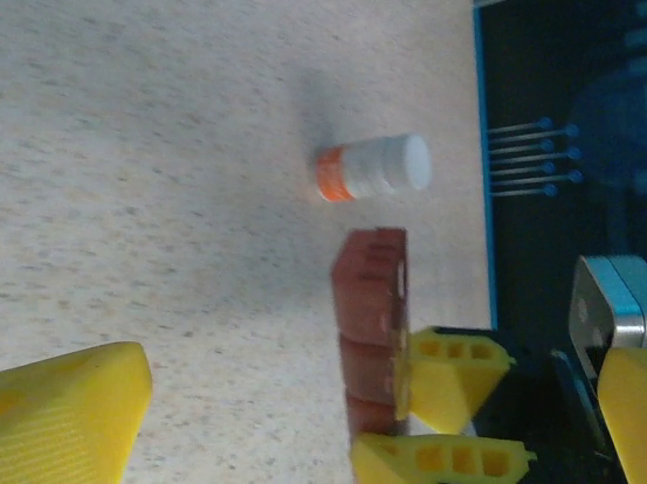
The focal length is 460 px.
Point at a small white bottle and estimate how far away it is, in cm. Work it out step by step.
Pixel: (372, 168)
Endpoints: (316, 177), (429, 159)
Apparent span = √((429 − 316)² + (177 − 159)²) = 114 px
Real span ≈ 8.6 cm
Distance = focal length × real span / apparent span = 460 × 8.6 / 114 = 34.7 cm
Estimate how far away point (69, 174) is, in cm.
20.4
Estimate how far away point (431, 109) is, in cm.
56.8
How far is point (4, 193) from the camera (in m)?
0.182
